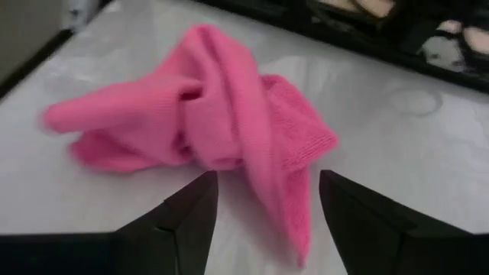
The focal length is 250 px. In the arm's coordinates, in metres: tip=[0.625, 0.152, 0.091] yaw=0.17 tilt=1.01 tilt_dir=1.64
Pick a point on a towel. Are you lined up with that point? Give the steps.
Towel: pixel (215, 114)
Spot straight below the gripper: (242, 229)
Error right in the image ≈ -0.026 m
Error up in the image ≈ 0.047 m
Image right, in the arm's axes = (cos(yaw), sin(yaw)) = (cos(0.17), sin(0.17)) = (0.986, 0.169)
Image up, in the arm's axes = (-sin(yaw), cos(yaw)) = (-0.169, 0.986)
Move = error right * image right + error up * image up = -0.026 * (0.986, 0.169) + 0.047 * (-0.169, 0.986) = (-0.034, 0.042) m
Goal = tip + move = (0.625, 0.152) + (-0.034, 0.042) = (0.591, 0.194) m
Distance to move = sqrt((-0.034)^2 + 0.042^2) = 0.054 m
Lined up (within 0.02 m)? 0.054 >= 0.02, so no
